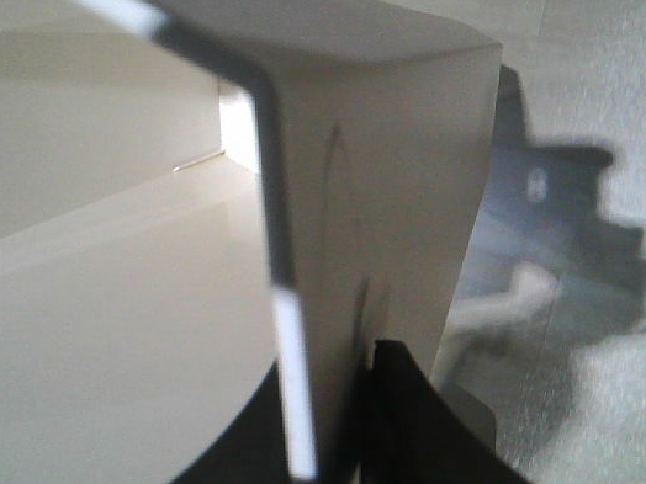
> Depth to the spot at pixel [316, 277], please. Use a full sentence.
The distance between the lens and the spot at pixel [316, 277] is 3.4 inches.
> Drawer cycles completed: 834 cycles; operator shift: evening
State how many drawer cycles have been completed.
834 drawer cycles have been completed.
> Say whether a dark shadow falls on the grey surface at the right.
Yes, it does
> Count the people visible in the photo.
Zero people
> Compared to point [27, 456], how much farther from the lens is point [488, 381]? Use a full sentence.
The depth gap between point [27, 456] and the farther point [488, 381] is 17.1 inches.
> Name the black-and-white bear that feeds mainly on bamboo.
Giant panda
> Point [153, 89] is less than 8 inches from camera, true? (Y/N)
N
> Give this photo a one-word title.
Edge
